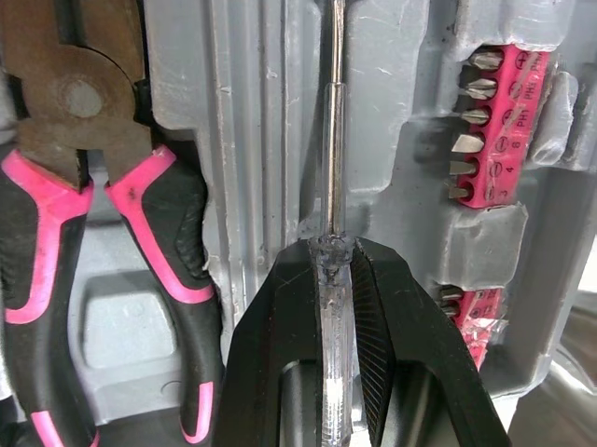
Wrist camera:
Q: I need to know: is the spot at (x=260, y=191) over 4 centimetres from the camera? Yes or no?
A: Yes.
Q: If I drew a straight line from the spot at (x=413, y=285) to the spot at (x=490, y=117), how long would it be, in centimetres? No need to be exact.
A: 6 centimetres.
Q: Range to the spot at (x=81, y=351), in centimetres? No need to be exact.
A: 11 centimetres.
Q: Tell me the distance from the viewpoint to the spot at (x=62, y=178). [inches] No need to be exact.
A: 3 inches.
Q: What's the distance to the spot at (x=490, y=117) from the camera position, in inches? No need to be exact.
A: 4 inches.
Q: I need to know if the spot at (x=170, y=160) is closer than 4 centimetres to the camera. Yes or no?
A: No.
